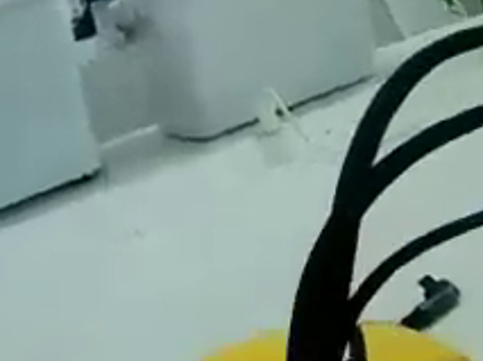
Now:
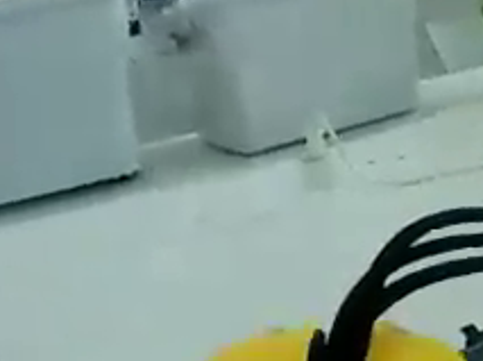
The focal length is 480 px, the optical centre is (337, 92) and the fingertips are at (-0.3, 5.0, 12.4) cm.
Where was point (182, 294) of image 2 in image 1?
[140, 290]
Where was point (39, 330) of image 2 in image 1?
[9, 349]
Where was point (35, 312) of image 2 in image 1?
[4, 330]
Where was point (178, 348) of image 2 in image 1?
[145, 354]
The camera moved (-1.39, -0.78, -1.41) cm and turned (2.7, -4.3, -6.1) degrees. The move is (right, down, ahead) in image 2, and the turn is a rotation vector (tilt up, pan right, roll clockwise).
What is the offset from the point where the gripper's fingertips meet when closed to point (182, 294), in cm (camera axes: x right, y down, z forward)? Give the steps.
Same point in image 1: (140, 290)
Lens distortion: too large to triangulate
Depth by eye ≈ 28.2 cm
Right of the camera ≈ -10.1 cm
Down from the camera ≈ 13.1 cm
Offset = (right, down, depth) − fingertips = (-10.1, 13.1, 28.2) − (-0.3, 5.0, 12.4) = (-9.8, 8.1, 15.8) cm
Between the fingers? no
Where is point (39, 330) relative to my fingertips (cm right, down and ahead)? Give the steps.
Same point in image 1: (9, 349)
Lens distortion: too large to triangulate
Depth by eye ≈ 23.3 cm
Right of the camera ≈ -18.9 cm
Down from the camera ≈ 15.0 cm
Offset = (right, down, depth) − fingertips = (-18.9, 15.0, 23.3) − (-0.3, 5.0, 12.4) = (-18.6, 10.0, 10.9) cm
Between the fingers? no
